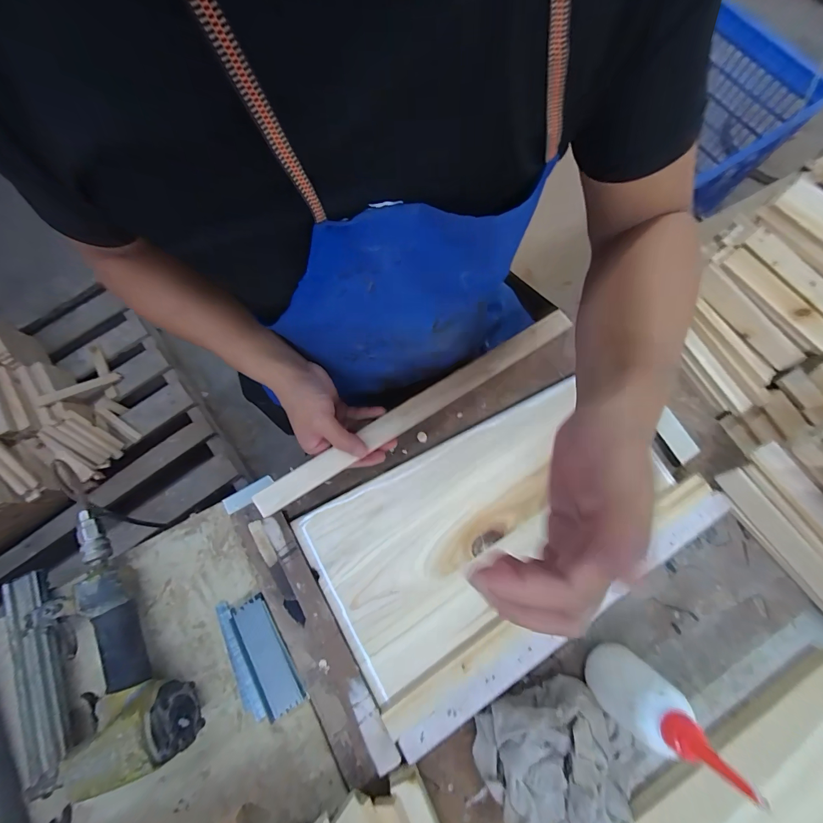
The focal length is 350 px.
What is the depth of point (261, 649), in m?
0.378
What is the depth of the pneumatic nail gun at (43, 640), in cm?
36.2
